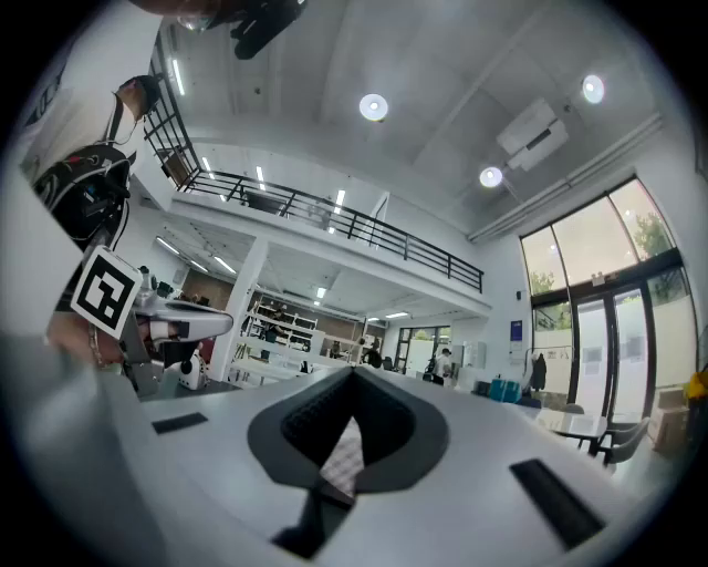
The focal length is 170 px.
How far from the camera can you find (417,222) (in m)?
4.171

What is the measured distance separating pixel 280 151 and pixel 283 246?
2956mm

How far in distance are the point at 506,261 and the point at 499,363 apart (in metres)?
2.677

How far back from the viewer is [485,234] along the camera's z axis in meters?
4.168

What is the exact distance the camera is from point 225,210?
240.3cm

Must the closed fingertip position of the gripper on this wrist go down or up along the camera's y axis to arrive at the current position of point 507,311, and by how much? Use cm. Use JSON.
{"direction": "down", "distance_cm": 62.4}

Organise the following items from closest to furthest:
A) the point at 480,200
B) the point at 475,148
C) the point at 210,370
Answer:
the point at 210,370 < the point at 475,148 < the point at 480,200

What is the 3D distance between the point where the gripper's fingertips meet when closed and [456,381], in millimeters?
5015

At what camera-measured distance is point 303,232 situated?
2.690m

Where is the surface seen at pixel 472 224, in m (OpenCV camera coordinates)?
(3.869, -2.017, 4.765)

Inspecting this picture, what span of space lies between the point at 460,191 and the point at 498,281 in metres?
2.929

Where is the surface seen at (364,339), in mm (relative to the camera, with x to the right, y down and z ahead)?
(123, 916, 2710)

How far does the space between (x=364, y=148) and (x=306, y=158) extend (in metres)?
1.681

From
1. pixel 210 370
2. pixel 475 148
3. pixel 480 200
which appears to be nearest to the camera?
pixel 210 370

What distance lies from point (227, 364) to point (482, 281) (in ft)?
20.562

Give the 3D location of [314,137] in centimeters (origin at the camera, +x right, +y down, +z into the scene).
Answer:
(-115.5, -399.9, 362.5)

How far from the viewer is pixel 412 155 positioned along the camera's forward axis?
3.845 metres

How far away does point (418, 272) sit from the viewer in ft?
10.492

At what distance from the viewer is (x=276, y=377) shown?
88.32 inches

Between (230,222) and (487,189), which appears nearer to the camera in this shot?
(230,222)

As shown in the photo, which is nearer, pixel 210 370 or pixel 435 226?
pixel 210 370

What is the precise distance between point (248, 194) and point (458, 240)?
5653mm

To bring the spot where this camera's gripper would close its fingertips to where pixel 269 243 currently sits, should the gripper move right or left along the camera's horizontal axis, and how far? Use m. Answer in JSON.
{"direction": "left", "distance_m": 1.492}

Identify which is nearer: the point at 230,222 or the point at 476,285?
the point at 230,222

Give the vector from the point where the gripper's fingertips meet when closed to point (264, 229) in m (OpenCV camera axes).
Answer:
(-1.584, -0.999, 2.493)

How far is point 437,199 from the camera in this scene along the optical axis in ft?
14.618

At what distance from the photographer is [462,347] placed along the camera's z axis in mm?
3900
